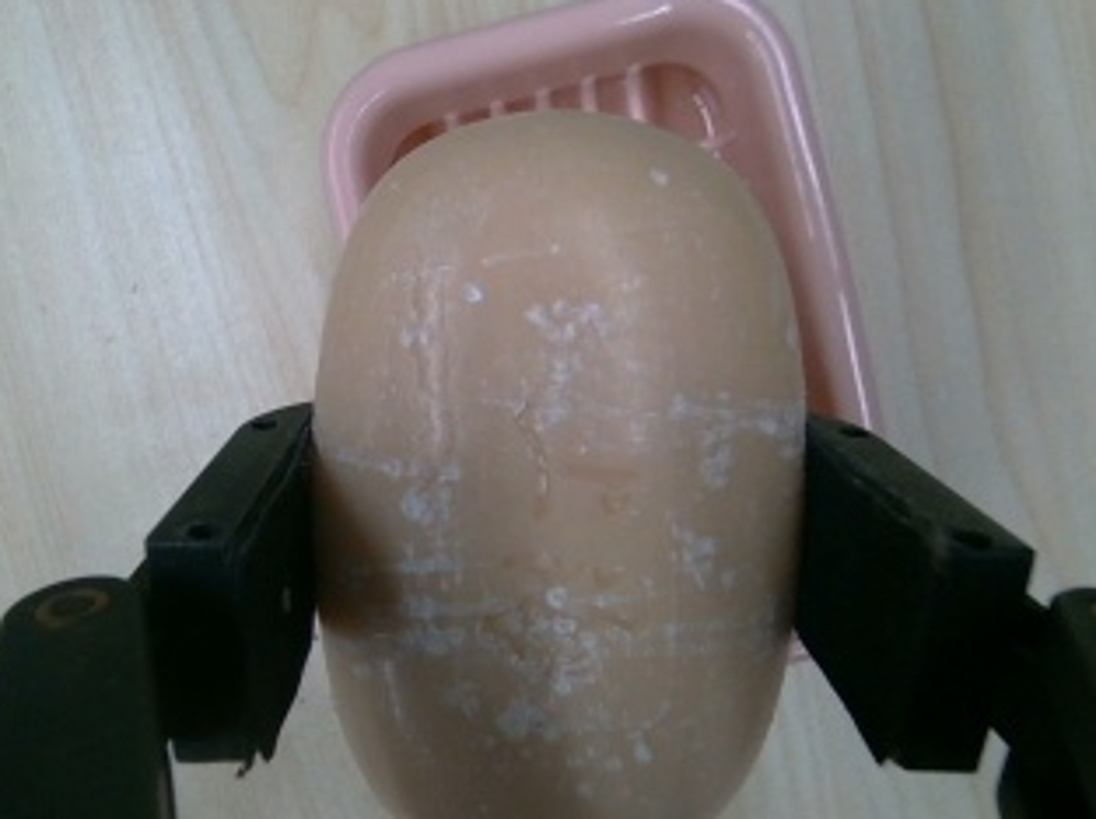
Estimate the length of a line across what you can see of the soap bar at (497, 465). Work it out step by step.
Real size ≈ 5.0 cm
Edges: (316, 465), (800, 465)
Size in the image = 800 − 316 = 484 px
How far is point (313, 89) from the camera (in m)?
0.16
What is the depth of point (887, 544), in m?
0.07
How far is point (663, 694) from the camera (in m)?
0.07
